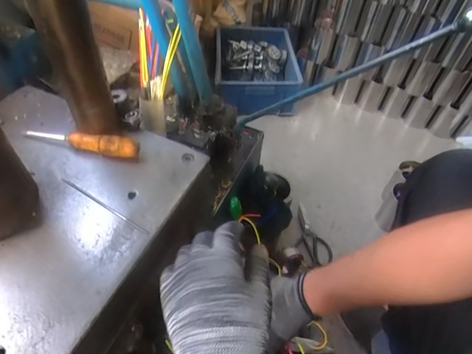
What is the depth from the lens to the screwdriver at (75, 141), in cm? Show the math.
Opposite edges: (23, 135), (139, 146)
Real span across the line of sight ≈ 17.8 cm
Span in the image = √((139 - 23)² + (146 - 135)²) = 117 px
Focal length ≈ 340 px
Distance from the camera = focal length × real span / span in the image = 340 × 17.8 / 117 = 51.7 cm
